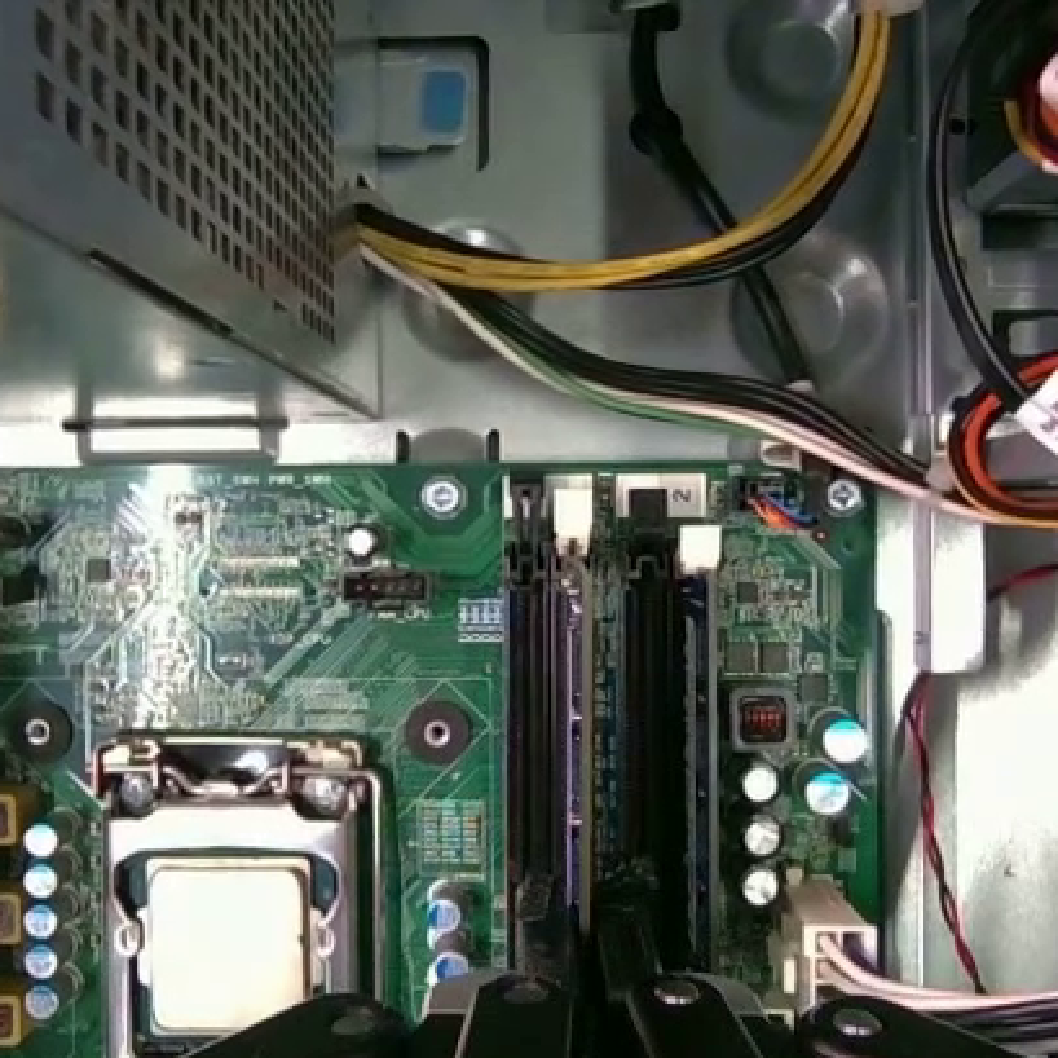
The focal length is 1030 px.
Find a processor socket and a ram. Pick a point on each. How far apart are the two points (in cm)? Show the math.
Processor socket: at (223, 935), depth ≈ 18.4 cm
Ram: at (585, 715), depth ≈ 17.3 cm
Offset in the image plane ≈ 7.7 cm
Depth offset = 18.4 - 17.3 = 1.1 cm
Straight-line distance = √(offset in the image plane² + depth offset²) = √(7.7² + 1.1²) = 7.8 cm
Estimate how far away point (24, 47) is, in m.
0.07
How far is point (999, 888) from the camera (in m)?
0.20
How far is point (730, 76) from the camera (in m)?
0.20
